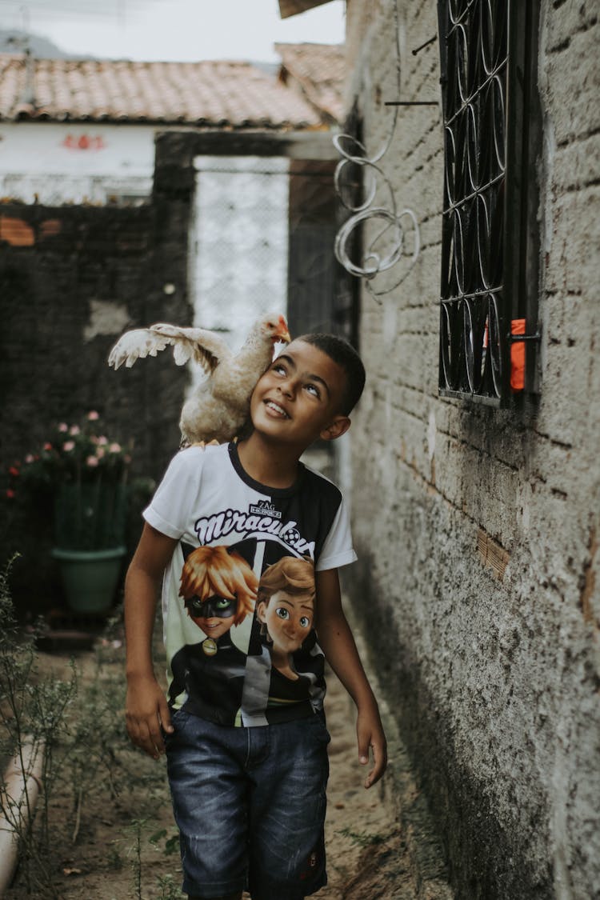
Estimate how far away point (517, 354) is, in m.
1.893
